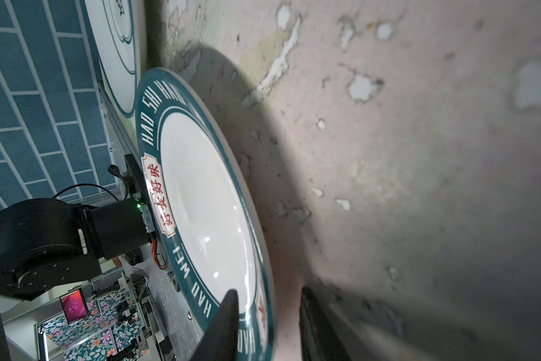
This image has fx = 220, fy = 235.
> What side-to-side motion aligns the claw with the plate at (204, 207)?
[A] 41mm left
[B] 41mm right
A
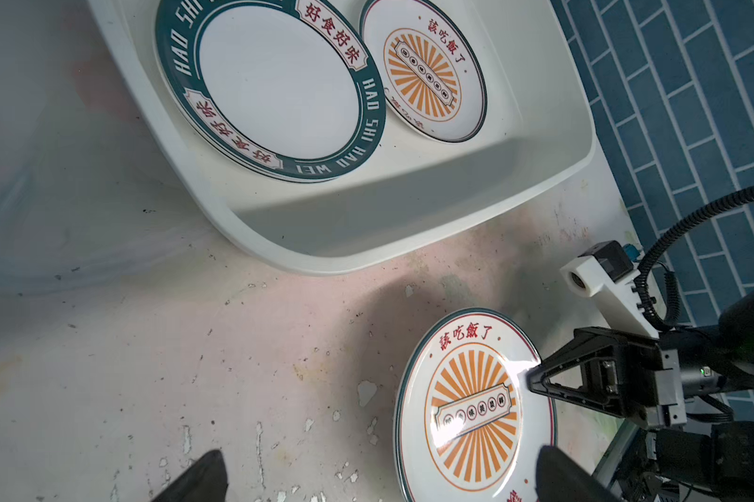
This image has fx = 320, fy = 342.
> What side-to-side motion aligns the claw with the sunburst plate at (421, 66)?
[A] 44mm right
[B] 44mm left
A
